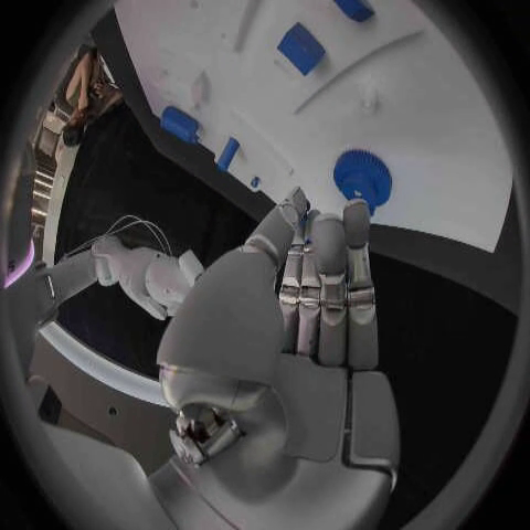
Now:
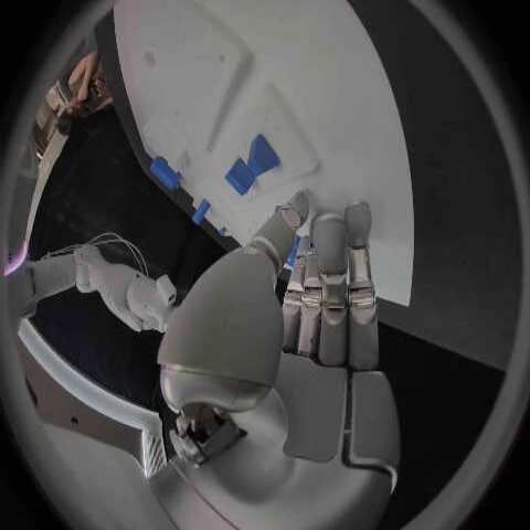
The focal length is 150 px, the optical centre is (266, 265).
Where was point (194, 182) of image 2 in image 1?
[216, 119]
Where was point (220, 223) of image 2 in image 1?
[250, 173]
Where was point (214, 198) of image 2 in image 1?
[244, 130]
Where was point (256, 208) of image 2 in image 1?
[309, 122]
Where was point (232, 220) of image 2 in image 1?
[268, 158]
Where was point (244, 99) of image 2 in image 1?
out of view
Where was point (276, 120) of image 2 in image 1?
out of view
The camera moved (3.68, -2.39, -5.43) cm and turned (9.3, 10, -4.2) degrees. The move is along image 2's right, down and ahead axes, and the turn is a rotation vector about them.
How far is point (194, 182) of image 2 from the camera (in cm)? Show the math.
Match in image 1: (216, 119)
Lens distortion: too large to triangulate
Depth by eye ≈ 23.8 cm
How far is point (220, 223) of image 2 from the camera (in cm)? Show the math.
Match in image 1: (250, 173)
Lens distortion: too large to triangulate
Depth by eye ≈ 32.2 cm
